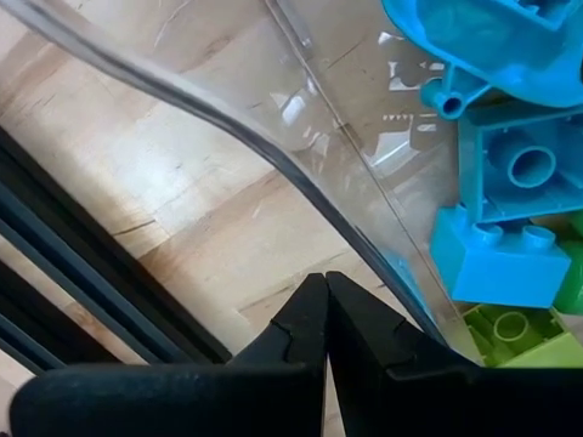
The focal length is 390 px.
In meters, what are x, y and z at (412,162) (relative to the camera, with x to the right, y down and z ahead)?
(0.043, -0.020, 0.139)

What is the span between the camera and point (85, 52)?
128mm

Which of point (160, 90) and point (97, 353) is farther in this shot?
point (97, 353)

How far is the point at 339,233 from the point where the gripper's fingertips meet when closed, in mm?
49

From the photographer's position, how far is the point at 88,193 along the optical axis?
0.503 ft

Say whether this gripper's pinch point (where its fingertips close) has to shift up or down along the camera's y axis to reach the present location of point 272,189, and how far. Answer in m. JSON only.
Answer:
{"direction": "up", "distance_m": 0.031}

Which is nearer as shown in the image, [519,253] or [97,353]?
[519,253]

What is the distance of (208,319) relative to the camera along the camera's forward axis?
18.0 cm

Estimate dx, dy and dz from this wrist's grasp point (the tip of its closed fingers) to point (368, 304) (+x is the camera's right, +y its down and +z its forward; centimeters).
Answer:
(0.5, -0.2, -2.8)

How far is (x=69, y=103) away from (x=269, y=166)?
0.073m

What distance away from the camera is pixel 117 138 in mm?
142

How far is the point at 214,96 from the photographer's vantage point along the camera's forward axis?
133 millimetres

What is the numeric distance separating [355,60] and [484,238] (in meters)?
0.070

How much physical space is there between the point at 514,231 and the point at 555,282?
0.020m

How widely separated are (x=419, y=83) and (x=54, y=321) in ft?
0.631

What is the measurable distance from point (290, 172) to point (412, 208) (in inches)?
1.88

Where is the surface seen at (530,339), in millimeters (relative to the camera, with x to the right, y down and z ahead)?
(90, 45, 146)

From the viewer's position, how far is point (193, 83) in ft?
0.430

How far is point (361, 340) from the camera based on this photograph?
0.227 ft

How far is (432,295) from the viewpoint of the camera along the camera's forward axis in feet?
0.544

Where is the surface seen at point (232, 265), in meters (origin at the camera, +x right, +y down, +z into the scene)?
(-0.025, 0.020, 0.165)

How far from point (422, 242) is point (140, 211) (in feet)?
0.368

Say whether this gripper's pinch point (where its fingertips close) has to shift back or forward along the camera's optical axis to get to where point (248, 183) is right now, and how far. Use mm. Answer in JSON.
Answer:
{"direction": "forward", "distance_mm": 38}

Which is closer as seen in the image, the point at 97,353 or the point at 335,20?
the point at 335,20

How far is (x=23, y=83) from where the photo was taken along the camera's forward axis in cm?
13.5
